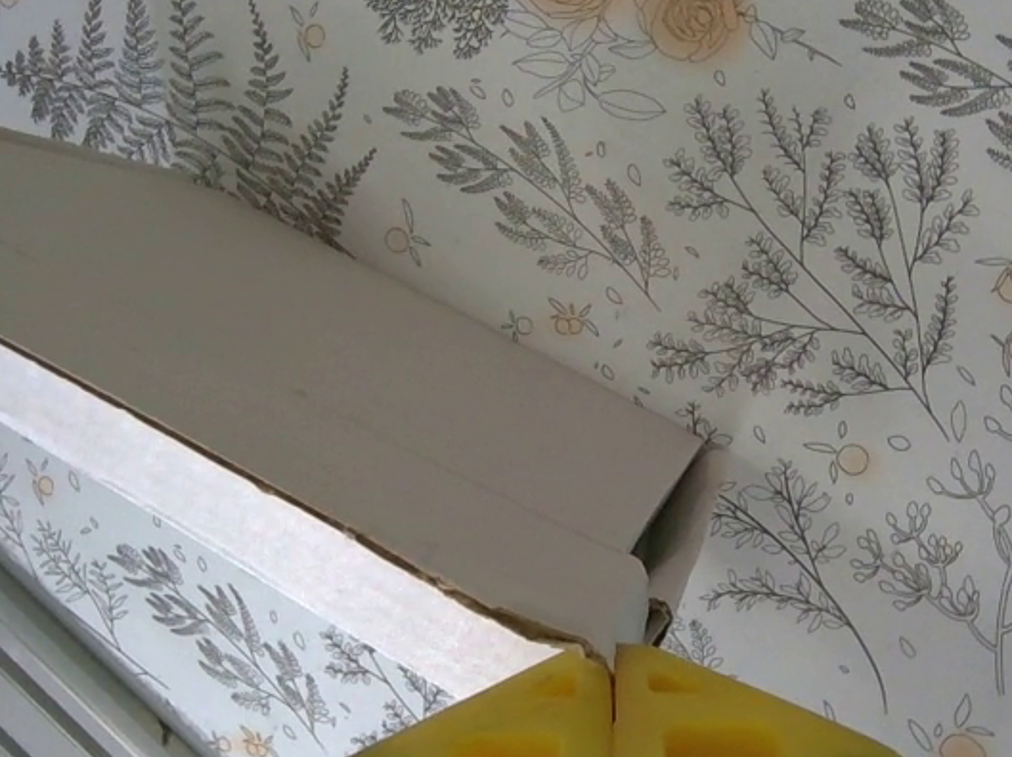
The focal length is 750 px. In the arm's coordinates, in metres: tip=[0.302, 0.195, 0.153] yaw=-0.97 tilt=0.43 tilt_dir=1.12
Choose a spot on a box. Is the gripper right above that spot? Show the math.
Box: pixel (471, 562)
Going straight down, the gripper lands at: (704, 484)
Offset right in the image ≈ -0.020 m
Offset up in the image ≈ 0.013 m, ignoring height (the point only appears below the landing spot because of the viewpoint)
Image right, in the arm's axes = (cos(yaw), sin(yaw)) = (cos(-0.97), sin(-0.97)) = (0.565, -0.825)
Image up, in the arm's axes = (-sin(yaw), cos(yaw)) = (0.825, 0.565)
Move = offset right × image right + offset up × image up = -0.020 × (0.565, -0.825) + 0.013 × (0.825, 0.565) = (-0.001, 0.024) m
Goal = tip + move = (0.302, 0.195) + (-0.001, 0.024) = (0.301, 0.219) m
Distance to move = √((-0.001)² + 0.024²) = 0.024 m
Lined up (within 0.02 m)? 0.024 ≥ 0.02, so no
